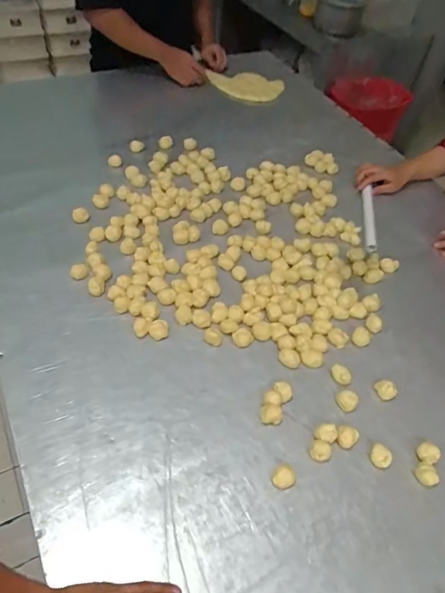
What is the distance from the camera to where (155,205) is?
3.095 feet

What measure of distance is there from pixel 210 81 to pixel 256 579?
1.334m

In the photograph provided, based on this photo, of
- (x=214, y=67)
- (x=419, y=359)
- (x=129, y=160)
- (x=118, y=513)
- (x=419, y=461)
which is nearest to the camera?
(x=118, y=513)

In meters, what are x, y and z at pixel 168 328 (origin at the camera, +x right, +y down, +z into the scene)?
(-0.094, 0.056, 0.759)

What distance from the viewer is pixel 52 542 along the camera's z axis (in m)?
0.548

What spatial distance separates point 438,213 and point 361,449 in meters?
0.641

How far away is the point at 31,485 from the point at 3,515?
955 millimetres

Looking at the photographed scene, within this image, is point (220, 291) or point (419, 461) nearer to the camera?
point (419, 461)

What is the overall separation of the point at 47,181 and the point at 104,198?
17.4 centimetres

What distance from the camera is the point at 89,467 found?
604mm

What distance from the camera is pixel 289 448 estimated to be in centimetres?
63.8

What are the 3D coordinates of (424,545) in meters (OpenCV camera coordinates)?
(0.267, 0.330, 0.576)

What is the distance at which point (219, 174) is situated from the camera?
1063mm

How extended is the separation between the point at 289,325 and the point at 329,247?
0.234m

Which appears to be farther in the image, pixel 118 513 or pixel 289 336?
pixel 289 336

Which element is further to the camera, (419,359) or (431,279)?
(431,279)

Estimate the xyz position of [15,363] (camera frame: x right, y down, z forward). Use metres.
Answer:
(-0.331, 0.106, 0.695)

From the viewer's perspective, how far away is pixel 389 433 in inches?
26.67

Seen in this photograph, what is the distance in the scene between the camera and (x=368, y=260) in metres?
0.906

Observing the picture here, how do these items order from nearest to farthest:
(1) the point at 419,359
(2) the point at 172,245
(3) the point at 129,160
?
(1) the point at 419,359
(2) the point at 172,245
(3) the point at 129,160

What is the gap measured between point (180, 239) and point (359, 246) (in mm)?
383

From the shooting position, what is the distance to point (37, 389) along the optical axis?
2.194ft

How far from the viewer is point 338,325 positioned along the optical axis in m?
0.789
